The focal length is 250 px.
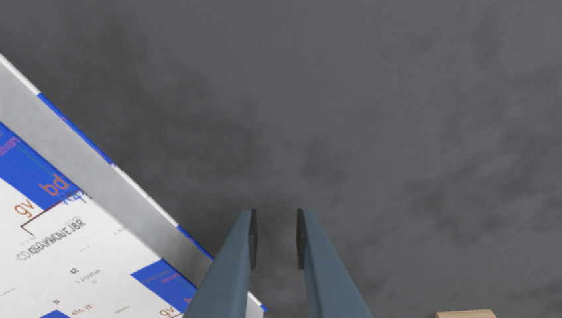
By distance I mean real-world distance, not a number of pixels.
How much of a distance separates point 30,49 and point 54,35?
0.011 meters

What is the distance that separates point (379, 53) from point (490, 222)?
0.329 ft

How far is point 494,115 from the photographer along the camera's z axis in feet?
0.312

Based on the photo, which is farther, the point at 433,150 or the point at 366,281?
the point at 366,281

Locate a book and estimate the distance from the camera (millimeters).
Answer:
(83,224), 93 millimeters

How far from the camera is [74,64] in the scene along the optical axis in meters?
0.086

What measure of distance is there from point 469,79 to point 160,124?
11.4cm

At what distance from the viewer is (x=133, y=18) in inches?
3.13

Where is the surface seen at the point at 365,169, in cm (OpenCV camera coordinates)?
(3.6, 0.5, 10.6)

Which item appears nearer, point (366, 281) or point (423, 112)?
point (423, 112)

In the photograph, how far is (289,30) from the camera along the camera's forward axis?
0.081 m

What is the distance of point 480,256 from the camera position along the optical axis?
131mm

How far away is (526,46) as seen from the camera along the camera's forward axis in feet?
0.275

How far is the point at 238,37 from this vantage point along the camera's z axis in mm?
82

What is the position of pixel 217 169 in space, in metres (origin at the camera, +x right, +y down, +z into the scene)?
(-0.027, 0.005, 0.106)

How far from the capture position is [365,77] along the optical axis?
88 millimetres

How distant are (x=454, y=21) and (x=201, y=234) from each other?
132 millimetres

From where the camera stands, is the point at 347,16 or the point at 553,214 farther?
the point at 553,214
